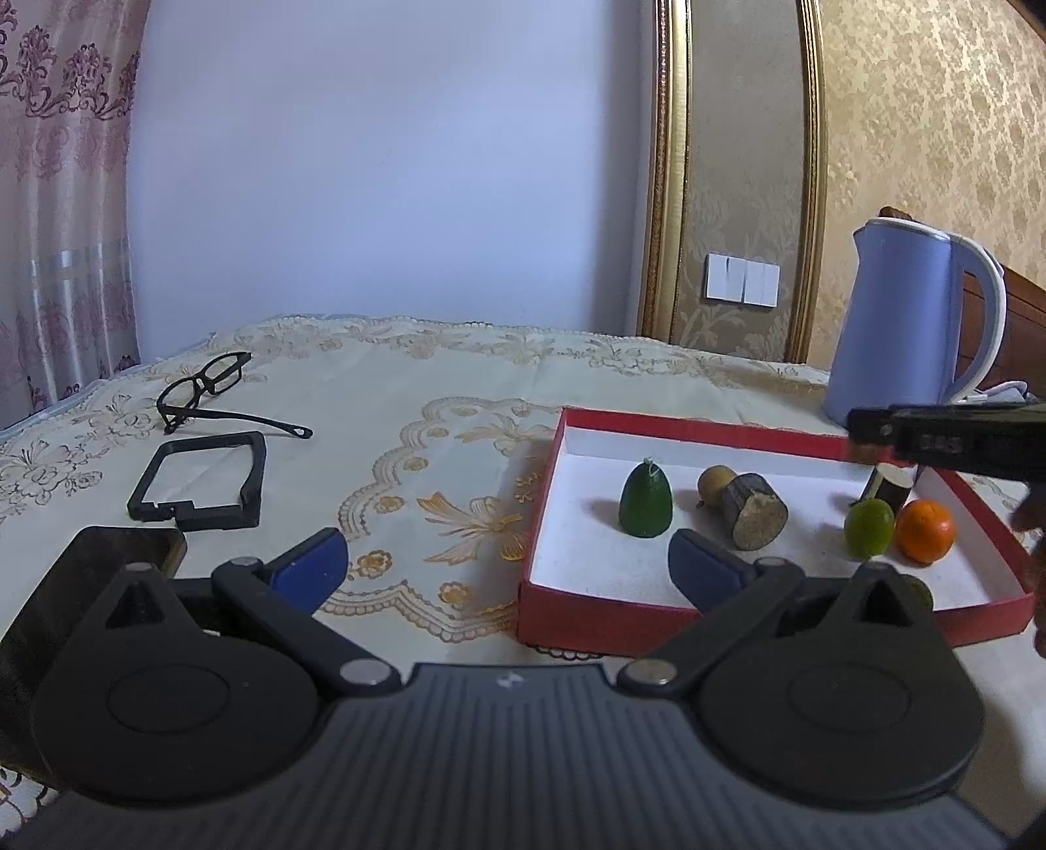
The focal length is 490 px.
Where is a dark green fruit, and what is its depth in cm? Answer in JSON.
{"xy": [644, 512], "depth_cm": 25.1}
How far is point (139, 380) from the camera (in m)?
0.442
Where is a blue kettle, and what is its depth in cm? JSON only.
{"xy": [899, 343], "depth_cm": 36.6}
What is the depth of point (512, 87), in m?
0.826
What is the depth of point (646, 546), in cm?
24.7
